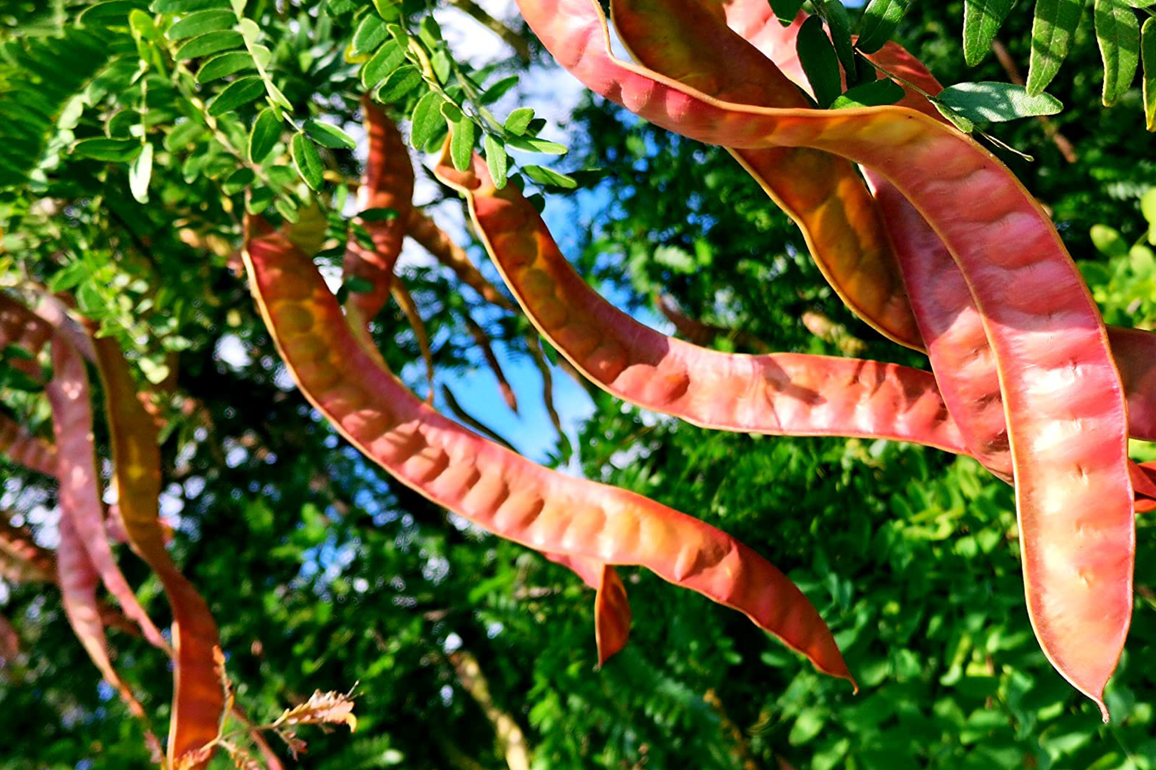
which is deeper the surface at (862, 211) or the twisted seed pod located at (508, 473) The twisted seed pod located at (508, 473)
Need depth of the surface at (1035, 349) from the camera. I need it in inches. 14.7 inches
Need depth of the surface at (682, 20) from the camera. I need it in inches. 16.0 inches
